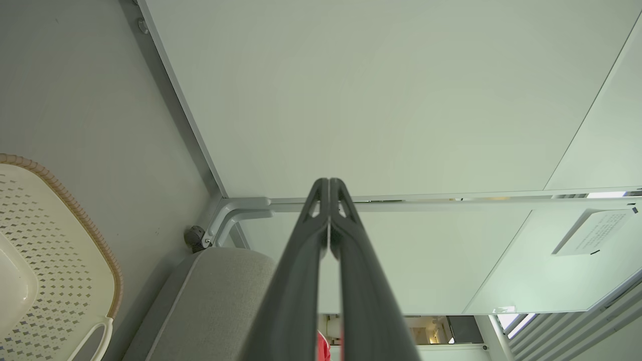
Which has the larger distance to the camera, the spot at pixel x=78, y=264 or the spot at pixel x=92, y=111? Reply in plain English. The spot at pixel x=92, y=111 is further away.
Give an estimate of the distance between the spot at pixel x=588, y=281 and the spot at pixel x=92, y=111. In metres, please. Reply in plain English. ~1.955 m
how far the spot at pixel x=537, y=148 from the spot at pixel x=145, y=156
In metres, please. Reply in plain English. 1.098 m or so.
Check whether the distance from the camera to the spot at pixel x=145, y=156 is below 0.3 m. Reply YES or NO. NO
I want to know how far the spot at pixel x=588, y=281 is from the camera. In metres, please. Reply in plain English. Depth: 1.085 m.
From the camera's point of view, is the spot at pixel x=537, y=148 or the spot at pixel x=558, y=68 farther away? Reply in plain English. My answer is the spot at pixel x=537, y=148.
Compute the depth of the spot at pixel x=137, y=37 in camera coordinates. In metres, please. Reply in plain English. The depth is 0.602 m.
